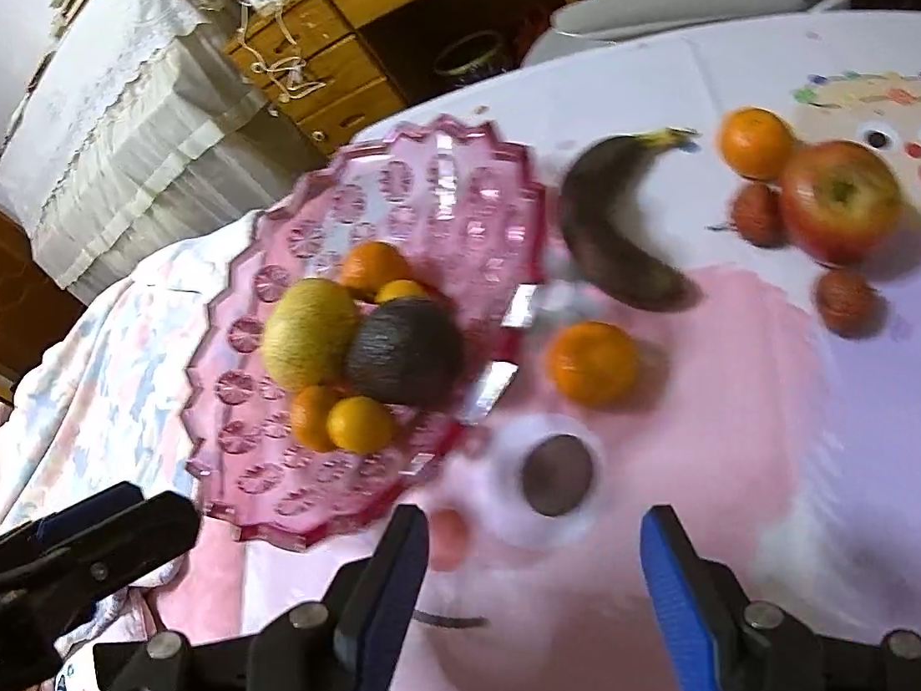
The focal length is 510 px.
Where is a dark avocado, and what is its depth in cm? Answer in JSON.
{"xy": [404, 356], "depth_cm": 24.6}
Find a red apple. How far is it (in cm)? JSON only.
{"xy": [840, 194], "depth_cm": 19.1}
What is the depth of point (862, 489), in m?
0.188
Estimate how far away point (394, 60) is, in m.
1.150
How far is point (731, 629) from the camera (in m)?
0.074
